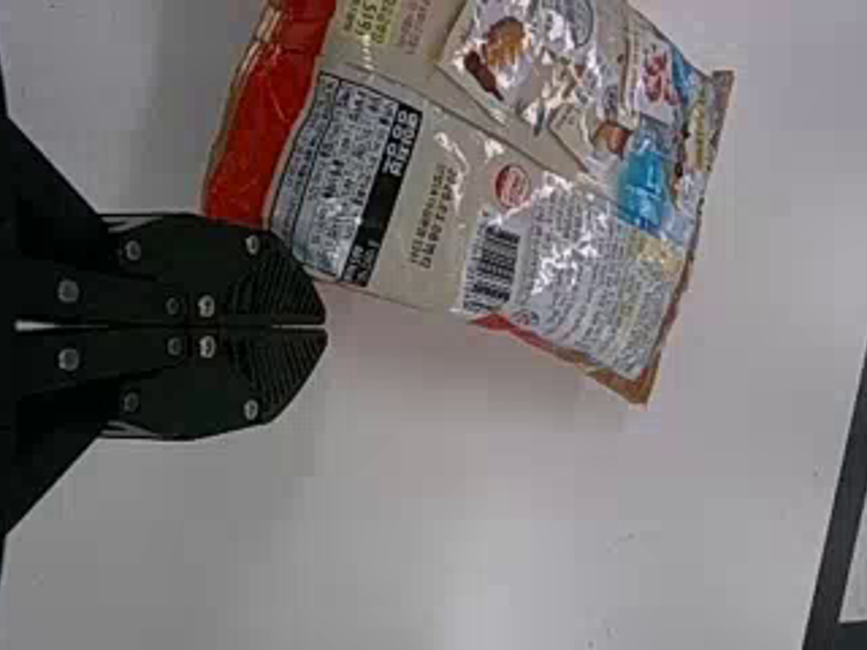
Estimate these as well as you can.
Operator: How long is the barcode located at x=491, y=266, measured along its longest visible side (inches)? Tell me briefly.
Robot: Approximately 1.2 inches.
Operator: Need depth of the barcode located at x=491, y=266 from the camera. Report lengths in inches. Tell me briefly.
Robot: Around 8.3 inches.
